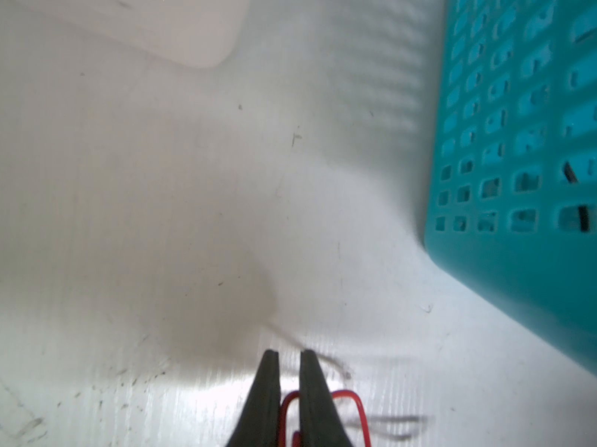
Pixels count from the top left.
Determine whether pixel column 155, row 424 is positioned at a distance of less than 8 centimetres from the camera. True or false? false
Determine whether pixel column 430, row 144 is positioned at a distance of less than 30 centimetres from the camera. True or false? true
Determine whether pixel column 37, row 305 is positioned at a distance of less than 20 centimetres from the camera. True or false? true
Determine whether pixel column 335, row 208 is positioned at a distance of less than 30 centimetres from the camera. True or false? true
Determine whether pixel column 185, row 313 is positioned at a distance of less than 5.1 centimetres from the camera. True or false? false
